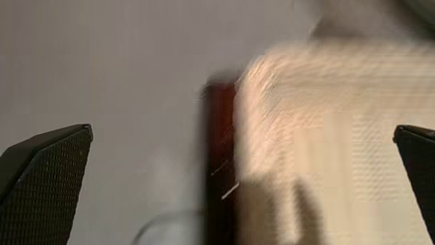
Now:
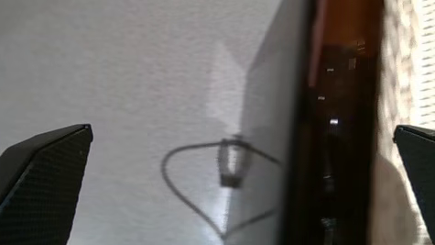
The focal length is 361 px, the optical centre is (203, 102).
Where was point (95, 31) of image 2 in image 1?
hidden
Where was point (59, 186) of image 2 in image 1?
on the gripper
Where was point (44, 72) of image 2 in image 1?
out of view
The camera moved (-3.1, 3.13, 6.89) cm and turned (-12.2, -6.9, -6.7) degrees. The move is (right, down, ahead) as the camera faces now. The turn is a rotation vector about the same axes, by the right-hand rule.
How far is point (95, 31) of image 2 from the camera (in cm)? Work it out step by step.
In image 1: hidden, so can't triangulate
Depth by eye ≈ 65.6 cm
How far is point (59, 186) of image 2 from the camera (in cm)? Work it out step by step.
In image 1: it moves with the camera, so can't triangulate
Depth by eye ≈ 9.1 cm
